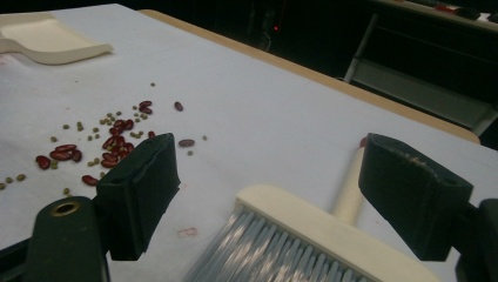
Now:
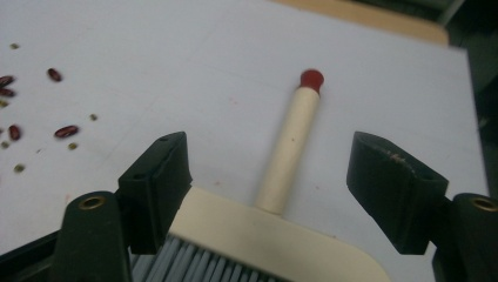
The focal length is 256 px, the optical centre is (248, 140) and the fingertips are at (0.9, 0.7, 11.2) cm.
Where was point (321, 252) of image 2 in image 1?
[388, 261]
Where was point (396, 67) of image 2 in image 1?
[436, 150]
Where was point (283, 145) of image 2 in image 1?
[348, 184]
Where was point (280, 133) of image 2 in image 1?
[344, 177]
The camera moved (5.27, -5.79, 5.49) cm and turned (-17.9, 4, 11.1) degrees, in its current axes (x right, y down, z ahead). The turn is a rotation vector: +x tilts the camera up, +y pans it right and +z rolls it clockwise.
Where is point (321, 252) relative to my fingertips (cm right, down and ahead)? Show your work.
Match in image 1: (388, 261)
Lens distortion: small
Without the rotation = (388, 261) rotated by (17.9, -4, -11.1) degrees = (367, 148)
Parallax in y = 148 - 252 = -104 px
Pixels from centre = 148 - 140 = 8 px
Depth = (focal length × move down - pixels from centre × move ahead) / parallax = (256 × (-5.79) - 8 × 5.49) / (-104) = (-1482.24 - 43.92) / (-104) = -1526.16 / (-104) = 14.7 cm
Right of the camera = (x - centre x) × depth / focal length = (321 - 248) × 14.7 / 256 = 4.2 cm
Down from the camera = (y - centre y) × depth / focal length = (252 - 140) × 14.7 / 256 = 6.4 cm
Offset = (right, down, depth) - fingertips = (4.2, 6.4, 14.7) - (0.9, 0.7, 11.2) = (3.3, 5.7, 3.5) cm
Between the fingers? no
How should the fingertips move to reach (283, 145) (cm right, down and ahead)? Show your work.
Match in image 1: (348, 184)
Lens distortion: small
Without the rotation = (348, 184) rotated by (17.9, -4, -11.1) degrees = (327, 86)
Parallax in y = 86 - 145 = -59 px
Pixels from centre = 86 - 140 = -54 px
Depth = (focal length × move down - pixels from centre × move ahead) / parallax = (256 × (-5.79) - (-54) × 5.49) / (-59) = (-1482.24 - (-296.46)) / (-59) = -1185.78 / (-59) = 20.1 cm
Right of the camera = (x - centre x) × depth / focal length = (283 - 248) × 20.1 / 256 = 2.7 cm
Down from the camera = (y - centre y) × depth / focal length = (145 - 140) × 20.1 / 256 = 0.4 cm
Offset = (right, down, depth) - fingertips = (2.7, 0.4, 20.1) - (0.9, 0.7, 11.2) = (1.8, -0.3, 8.9) cm
Between the fingers? no
